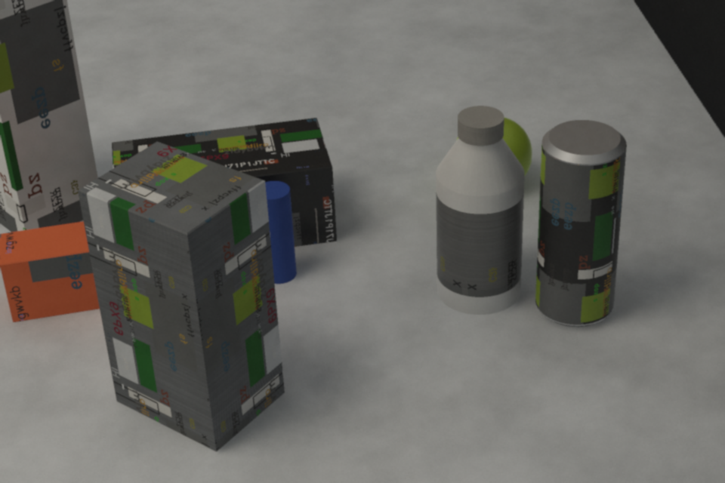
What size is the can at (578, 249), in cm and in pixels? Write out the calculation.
Real size ≈ 14.0 cm
Edges: (575, 326), (585, 120)
Size in pixels = √((585 − 575)² + (326 − 120)²) = 206 px
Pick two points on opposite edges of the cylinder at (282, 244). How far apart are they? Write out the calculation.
Real size ≈ 7.5 cm
Edges: (277, 181), (286, 282)
Size in pixels = √((286 − 277)² + (282 − 181)²) = 101 px
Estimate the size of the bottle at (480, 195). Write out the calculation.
Real size ≈ 14.5 cm
Edges: (480, 106), (480, 314)
Size in pixels = 314 − 106 = 208 px
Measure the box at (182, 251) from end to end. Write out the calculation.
Real size ≈ 18.7 cm
Edges: (163, 144), (219, 448)
Size in pixels = √((219 − 163)² + (448 − 144)²) = 309 px
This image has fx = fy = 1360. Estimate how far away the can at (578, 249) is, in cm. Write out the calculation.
Depth = focal length × real size ÷ size in pixels = 1360 × 14.0 ÷ 206 = 92.4 cm
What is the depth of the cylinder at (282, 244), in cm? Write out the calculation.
Depth = focal length × real size ÷ size in pixels = 1360 × 7.5 ÷ 101 = 101.0 cm
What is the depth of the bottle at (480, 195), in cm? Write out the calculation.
Depth = focal length × real size ÷ size in pixels = 1360 × 14.5 ÷ 208 = 94.8 cm
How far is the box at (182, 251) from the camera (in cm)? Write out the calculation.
Depth = focal length × real size ÷ size in pixels = 1360 × 18.7 ÷ 309 = 82.3 cm
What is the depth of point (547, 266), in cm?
89.3
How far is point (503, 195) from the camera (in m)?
0.877
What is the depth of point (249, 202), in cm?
77.2
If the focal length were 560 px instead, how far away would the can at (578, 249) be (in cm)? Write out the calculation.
Depth = focal length × real size ÷ size in pixels = 560 × 14.0 ÷ 206 = 38.1 cm
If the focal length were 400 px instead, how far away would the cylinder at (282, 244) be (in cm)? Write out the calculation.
Depth = focal length × real size ÷ size in pixels = 400 × 7.5 ÷ 101 = 29.7 cm
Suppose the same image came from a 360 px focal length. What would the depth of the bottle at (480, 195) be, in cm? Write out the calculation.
Depth = focal length × real size ÷ size in pixels = 360 × 14.5 ÷ 208 = 25.1 cm
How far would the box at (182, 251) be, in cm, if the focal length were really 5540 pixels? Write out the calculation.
Depth = focal length × real size ÷ size in pixels = 5540 × 18.7 ÷ 309 = 335.3 cm
